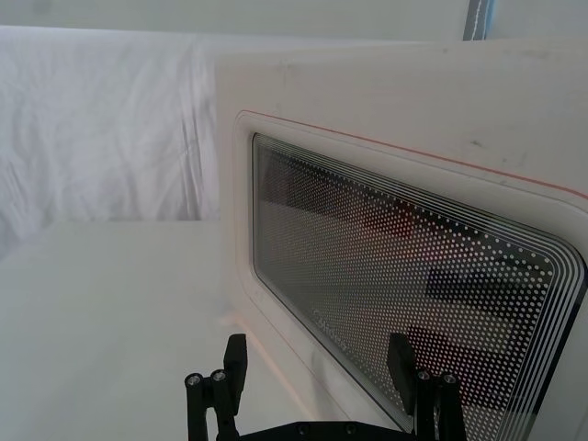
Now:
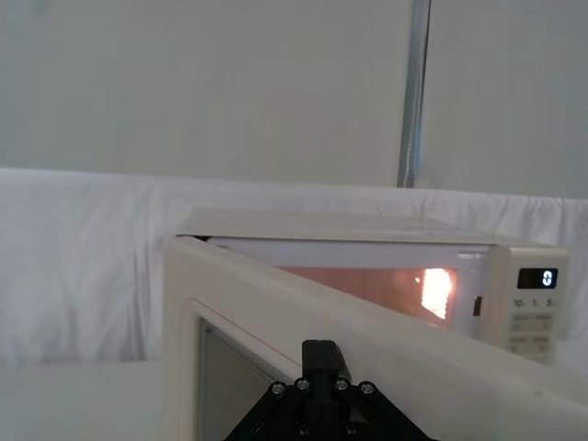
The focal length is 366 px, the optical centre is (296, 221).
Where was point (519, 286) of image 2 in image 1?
out of view
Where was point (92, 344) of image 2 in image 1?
[151, 208]
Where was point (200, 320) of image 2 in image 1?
[253, 136]
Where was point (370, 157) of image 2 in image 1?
[432, 17]
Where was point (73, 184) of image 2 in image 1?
[115, 43]
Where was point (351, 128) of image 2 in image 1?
out of view
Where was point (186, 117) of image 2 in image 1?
out of view
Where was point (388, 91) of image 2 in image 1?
out of view
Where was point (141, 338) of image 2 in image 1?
[196, 203]
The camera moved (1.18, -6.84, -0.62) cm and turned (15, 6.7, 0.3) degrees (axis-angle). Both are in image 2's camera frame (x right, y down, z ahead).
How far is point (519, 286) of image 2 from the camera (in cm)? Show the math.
Match in image 1: out of view, so can't triangulate
Depth by eye ≈ 39.7 cm
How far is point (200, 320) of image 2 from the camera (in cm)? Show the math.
Match in image 1: (253, 136)
Lens distortion: small
Corrected for the turn = (253, 136) rotated by (-15, -6.7, -0.3) degrees = (210, 233)
Disparity in y = 233 - 320 = -87 px
Pixels from centre = 233 - 221 = 12 px
Depth = (focal length * move down - pixels from centre * move ahead) / disparity = (366 * (-6.84) - 12 * (-0.62)) / (-87) = (-2503.44 - (-7.44)) / (-87) = -2496 / (-87) = 28.7 cm
